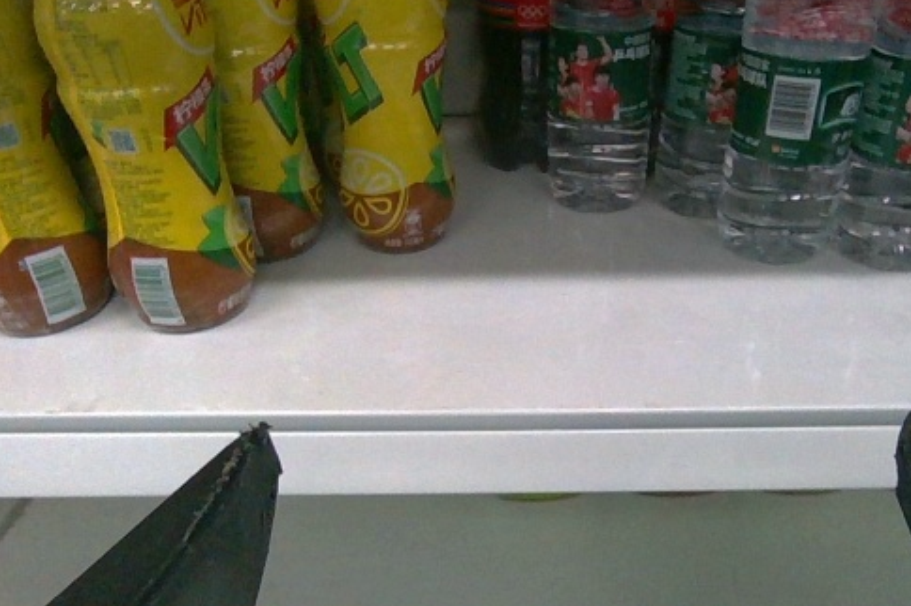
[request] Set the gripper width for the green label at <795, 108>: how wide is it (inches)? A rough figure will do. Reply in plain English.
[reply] A gripper closing on the green label at <795, 108> needs an opening of about 2 in.
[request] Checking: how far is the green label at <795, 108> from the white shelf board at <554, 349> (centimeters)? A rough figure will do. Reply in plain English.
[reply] Between the green label at <795, 108> and the white shelf board at <554, 349>, the distance is 17 cm.
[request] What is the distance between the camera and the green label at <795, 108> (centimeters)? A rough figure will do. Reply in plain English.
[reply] Along the camera's viewing axis, the green label at <795, 108> is 38 cm out.
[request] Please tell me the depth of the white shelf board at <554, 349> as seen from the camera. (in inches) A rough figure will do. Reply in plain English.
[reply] The distance between the lens and the white shelf board at <554, 349> is 14 in.
